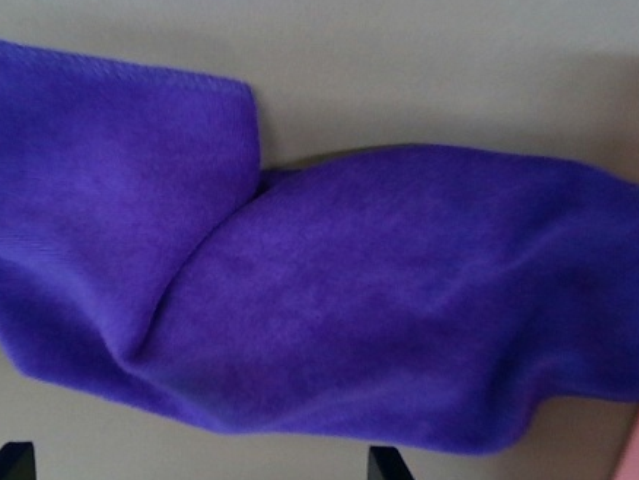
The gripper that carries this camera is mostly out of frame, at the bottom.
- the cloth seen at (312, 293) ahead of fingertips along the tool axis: 6cm
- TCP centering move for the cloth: Right: 4cm, up: 4cm
